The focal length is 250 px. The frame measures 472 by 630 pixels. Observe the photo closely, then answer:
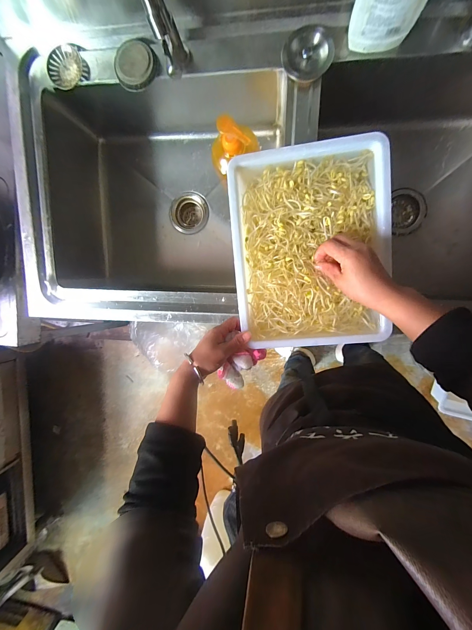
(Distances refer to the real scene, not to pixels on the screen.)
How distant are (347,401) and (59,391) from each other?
148.6 centimetres

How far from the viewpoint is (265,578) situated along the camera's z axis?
0.15 meters

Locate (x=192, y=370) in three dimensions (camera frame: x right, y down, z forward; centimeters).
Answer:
(-6.8, 8.6, 39.5)

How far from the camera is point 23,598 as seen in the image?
1364 millimetres

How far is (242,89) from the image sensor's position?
0.56 m

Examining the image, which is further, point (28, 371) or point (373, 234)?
point (28, 371)

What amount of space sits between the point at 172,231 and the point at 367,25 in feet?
1.79

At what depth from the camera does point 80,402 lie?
1415mm

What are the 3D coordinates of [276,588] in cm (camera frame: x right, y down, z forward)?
(2.3, 15.5, 14.4)

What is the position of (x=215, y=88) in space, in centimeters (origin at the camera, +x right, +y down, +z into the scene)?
(-4.6, -50.8, 57.0)

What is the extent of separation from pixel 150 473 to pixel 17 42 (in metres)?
0.84

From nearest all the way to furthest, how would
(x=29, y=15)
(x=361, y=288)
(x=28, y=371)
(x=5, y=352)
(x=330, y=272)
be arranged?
(x=361, y=288) → (x=330, y=272) → (x=29, y=15) → (x=5, y=352) → (x=28, y=371)

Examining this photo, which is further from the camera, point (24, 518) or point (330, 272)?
point (24, 518)

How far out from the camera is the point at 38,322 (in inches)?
32.12

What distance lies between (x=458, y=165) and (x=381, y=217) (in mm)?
423

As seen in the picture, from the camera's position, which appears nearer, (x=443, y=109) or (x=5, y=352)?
(x=443, y=109)

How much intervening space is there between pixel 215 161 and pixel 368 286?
37.9cm

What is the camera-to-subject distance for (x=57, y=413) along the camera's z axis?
136.5 cm

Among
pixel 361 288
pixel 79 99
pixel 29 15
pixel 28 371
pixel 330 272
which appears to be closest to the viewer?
pixel 361 288

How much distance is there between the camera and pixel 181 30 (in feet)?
1.54

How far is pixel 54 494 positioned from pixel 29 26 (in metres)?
1.83

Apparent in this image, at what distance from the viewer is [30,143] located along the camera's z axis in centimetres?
52.0

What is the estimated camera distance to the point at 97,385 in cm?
139.0
